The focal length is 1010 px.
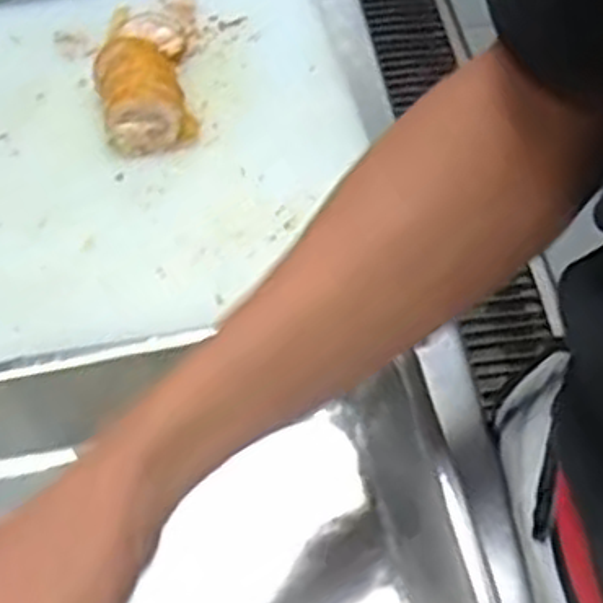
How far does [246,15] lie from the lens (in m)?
0.760

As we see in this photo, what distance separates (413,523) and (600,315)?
22.6 cm

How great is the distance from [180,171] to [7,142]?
4.98 inches

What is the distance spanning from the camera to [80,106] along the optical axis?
2.339ft

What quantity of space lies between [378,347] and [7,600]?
0.168 m

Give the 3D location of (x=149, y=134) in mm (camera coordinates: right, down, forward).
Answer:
(-103, -113, 668)

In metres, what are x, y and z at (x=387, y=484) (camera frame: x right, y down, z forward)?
(0.044, 0.094, 0.543)

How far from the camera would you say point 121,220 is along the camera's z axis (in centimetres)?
65.1

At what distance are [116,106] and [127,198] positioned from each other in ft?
0.202

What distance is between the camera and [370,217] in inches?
16.22

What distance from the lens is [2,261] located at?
0.628 meters

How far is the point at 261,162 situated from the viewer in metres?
0.678

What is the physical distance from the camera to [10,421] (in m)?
0.554

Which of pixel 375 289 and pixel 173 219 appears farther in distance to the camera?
pixel 173 219

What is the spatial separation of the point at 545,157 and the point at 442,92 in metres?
0.050

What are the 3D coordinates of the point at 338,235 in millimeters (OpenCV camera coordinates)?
(15, -27, 412)

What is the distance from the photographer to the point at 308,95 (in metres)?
0.716

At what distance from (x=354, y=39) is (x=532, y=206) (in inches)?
14.69

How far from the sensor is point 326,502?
2.043 feet
